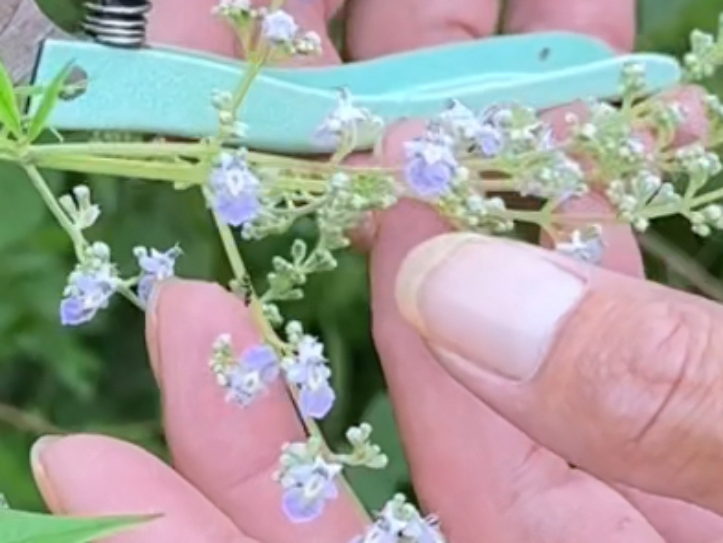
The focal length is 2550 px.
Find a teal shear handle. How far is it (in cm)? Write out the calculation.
Location: (317, 87)
Endpoints: (61, 98), (681, 69)
Apparent size = √((681 - 61)² + (98 - 69)²) = 621 px
True size ≈ 9.6 cm
Depth = focal length · true size / apparent size = 2550 · 9.6 / 621 = 39.4 cm
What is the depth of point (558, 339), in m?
0.34
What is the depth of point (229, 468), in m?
0.42
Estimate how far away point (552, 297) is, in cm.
34.4
